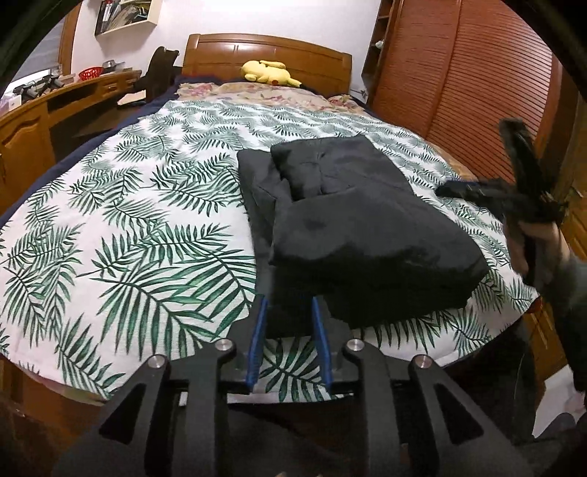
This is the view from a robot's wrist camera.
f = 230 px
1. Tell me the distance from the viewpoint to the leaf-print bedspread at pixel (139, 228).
Approx. 0.220 m
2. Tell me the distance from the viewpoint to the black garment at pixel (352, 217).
Approx. 0.142 m
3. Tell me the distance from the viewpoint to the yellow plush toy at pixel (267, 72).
Approx. 1.330 m
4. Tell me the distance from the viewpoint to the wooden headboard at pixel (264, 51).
Approx. 1.346 m
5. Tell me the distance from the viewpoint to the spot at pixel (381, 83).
Approx. 1.380 m
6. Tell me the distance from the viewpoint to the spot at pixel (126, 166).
Approx. 0.343 m
